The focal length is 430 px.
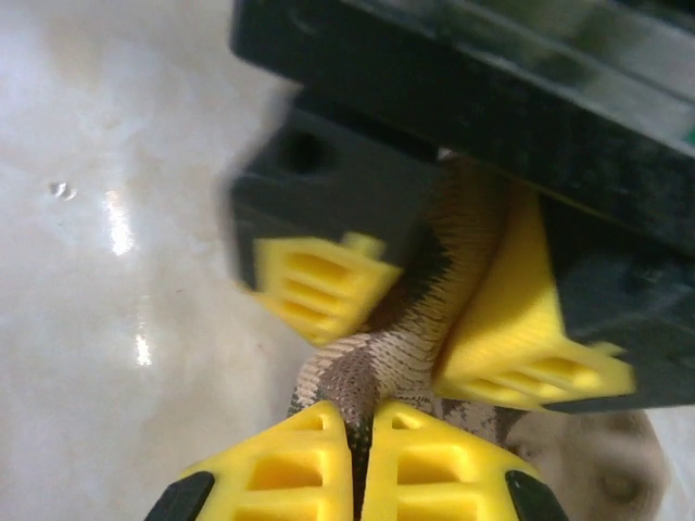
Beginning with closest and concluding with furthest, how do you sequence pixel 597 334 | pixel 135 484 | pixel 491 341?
pixel 597 334
pixel 491 341
pixel 135 484

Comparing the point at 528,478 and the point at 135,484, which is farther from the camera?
the point at 135,484

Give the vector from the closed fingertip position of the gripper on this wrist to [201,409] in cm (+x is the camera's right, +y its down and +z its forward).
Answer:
(-3.9, 0.2, 1.8)

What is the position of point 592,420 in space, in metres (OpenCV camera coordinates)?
(0.080, 0.051, 0.139)

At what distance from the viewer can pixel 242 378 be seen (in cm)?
11.8

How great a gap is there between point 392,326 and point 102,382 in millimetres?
72

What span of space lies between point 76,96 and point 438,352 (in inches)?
4.75

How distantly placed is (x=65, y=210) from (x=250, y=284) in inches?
2.63

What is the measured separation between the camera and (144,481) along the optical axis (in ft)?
0.332

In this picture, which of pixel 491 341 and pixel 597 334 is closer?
pixel 597 334

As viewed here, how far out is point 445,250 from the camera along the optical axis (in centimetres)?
8.7

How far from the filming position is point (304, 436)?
0.075 m

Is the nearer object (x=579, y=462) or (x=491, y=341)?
(x=491, y=341)

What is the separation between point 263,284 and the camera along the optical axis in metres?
0.076

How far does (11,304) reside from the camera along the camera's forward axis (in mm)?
100

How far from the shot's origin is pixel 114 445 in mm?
101

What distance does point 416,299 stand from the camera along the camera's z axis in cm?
8.9

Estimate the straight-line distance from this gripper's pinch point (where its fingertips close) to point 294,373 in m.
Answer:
0.035

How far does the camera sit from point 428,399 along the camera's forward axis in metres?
0.100

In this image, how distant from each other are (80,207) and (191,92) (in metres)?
0.051

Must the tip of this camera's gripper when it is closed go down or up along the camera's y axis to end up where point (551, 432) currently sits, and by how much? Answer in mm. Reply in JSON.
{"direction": "down", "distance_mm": 18}

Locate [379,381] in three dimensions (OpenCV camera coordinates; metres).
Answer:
(0.007, 0.024, 0.088)

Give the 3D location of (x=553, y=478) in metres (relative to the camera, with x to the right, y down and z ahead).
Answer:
(0.064, 0.066, 0.132)

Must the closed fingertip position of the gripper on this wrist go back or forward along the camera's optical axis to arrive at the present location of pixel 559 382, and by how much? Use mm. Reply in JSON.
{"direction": "back", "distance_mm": 26}

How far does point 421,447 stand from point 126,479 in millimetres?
73

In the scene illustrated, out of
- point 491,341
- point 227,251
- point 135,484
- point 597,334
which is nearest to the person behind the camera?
point 597,334

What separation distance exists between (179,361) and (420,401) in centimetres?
6.3
